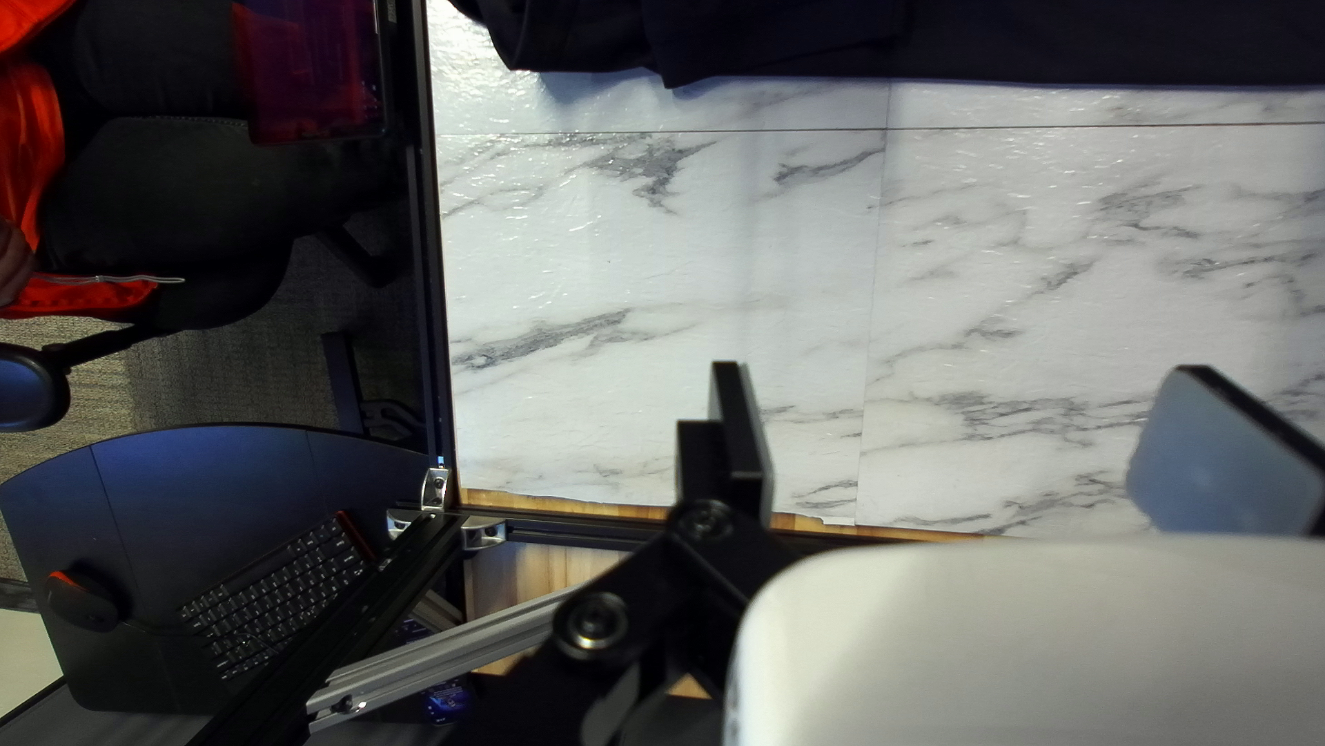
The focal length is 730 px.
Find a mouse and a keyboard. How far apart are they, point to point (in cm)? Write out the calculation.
Mouse: at (80, 599), depth: about 92.2 cm
Keyboard: at (250, 612), depth: about 87.9 cm
Difference in the image plane: about 23.9 cm
Depth difference = 92.2 - 87.9 = 4.3 cm
Straight-line distance = sqrt(difference in the image plane^2 + depth difference^2) = sqrt(23.9^2 + 4.3^2) = 24.3 cm
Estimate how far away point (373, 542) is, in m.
0.833
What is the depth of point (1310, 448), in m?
0.114
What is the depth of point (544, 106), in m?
0.494
